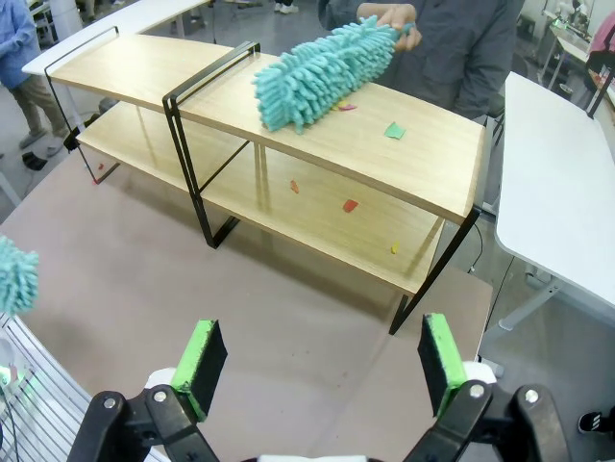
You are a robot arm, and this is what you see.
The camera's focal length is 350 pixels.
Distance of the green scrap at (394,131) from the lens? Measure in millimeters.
419
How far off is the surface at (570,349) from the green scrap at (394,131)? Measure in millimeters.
1669
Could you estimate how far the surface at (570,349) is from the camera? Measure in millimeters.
1332
